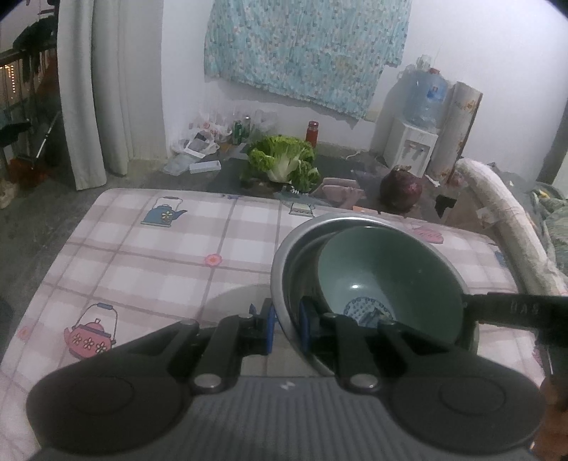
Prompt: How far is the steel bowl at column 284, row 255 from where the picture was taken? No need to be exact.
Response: It's about 0.17 meters away.

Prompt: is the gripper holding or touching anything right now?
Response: It looks to be at the metal bowl with the green bowl inside it, though the fingers hide whether it's actually gripping either one.

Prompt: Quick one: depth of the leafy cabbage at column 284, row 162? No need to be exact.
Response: I'd estimate 0.53 meters.

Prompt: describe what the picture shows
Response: A black gripper reaches over a table with a checked, teapot-patterned cloth, with bowls in front of it and vegetables and other items toward the back near a white wall.

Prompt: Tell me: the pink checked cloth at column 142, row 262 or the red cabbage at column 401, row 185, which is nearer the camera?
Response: The pink checked cloth.

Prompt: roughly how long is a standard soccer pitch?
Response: A standard soccer pitch is about 105 meters long.

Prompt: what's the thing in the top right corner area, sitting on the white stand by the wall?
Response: It's a large clear bluish plastic water bottle.

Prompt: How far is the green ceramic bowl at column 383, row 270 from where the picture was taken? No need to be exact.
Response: It's roughly 0.21 meters from the lens.

